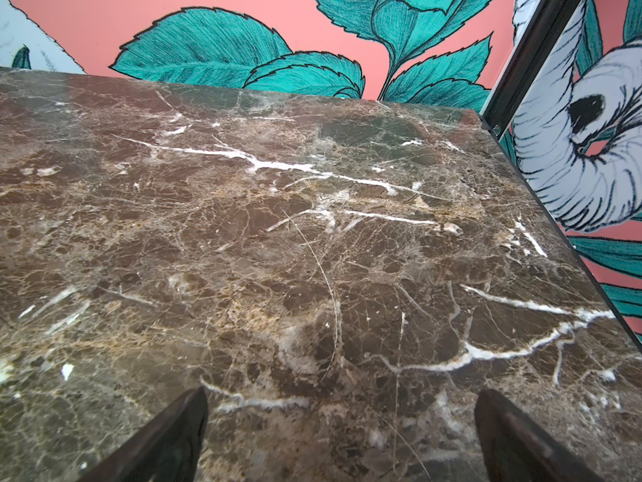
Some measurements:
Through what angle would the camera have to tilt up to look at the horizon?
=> 51°
